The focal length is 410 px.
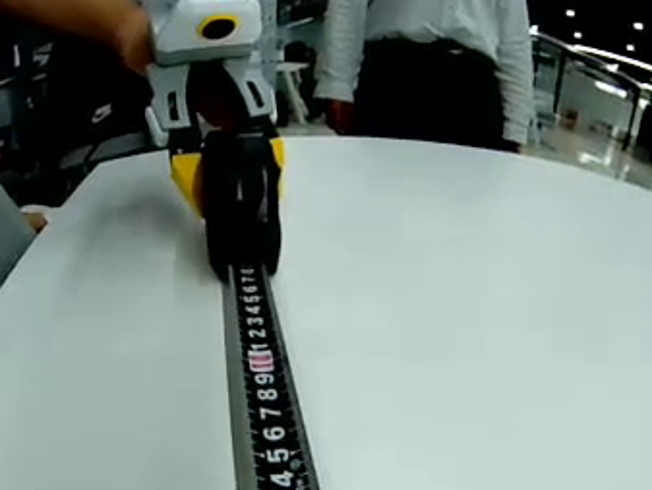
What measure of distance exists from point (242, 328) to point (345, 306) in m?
0.068

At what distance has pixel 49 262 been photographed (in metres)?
0.299

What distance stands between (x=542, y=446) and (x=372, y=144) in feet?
1.804

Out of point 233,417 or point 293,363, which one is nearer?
point 233,417

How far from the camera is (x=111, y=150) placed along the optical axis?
1.149 meters

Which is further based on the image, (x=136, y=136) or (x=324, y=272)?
(x=136, y=136)

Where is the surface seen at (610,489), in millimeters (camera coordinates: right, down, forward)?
(133, 99, 129)

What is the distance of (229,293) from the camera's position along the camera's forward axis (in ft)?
0.787

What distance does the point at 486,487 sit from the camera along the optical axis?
0.444 feet

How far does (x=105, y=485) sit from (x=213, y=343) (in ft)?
0.317

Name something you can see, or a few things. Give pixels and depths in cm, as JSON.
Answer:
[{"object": "case", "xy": [238, 200], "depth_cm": 25.4}, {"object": "blade", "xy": [266, 448], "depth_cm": 13.6}]

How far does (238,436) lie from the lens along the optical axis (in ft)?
0.493

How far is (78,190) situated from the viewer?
471mm

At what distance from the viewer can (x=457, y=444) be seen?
15.5 cm

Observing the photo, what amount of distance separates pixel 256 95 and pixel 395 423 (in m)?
0.269

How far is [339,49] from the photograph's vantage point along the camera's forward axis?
3.017 ft

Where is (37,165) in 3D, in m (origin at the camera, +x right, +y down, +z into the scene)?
(-0.936, -0.332, 1.116)

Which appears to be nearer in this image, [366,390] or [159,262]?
[366,390]
